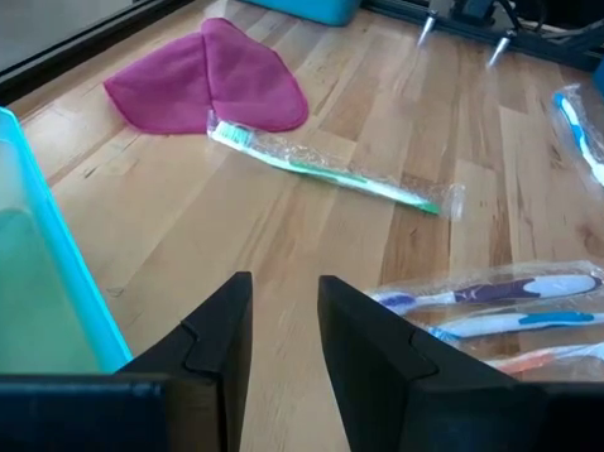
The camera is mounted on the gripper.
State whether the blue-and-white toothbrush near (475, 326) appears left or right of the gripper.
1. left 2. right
2
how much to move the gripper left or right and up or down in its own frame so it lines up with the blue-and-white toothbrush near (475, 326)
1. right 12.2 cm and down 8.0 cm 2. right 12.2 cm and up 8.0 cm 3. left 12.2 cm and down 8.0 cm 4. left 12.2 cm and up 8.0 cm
1
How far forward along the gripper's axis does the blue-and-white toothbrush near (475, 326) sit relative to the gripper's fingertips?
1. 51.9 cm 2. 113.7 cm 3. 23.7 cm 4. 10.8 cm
4
